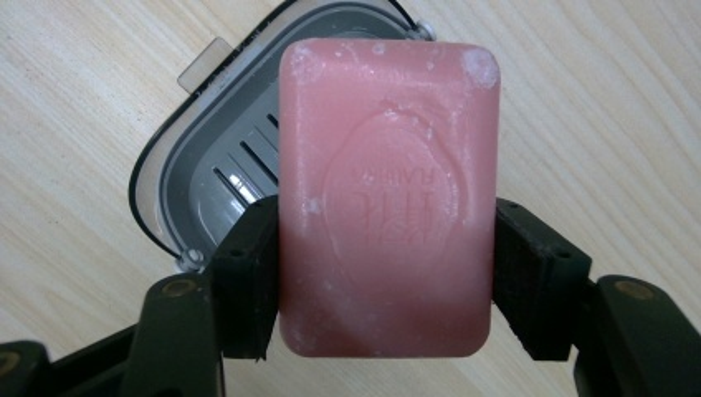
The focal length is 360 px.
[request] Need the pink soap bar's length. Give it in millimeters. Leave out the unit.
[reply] 71
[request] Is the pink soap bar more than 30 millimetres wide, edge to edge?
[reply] yes
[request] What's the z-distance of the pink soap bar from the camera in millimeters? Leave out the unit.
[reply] 78
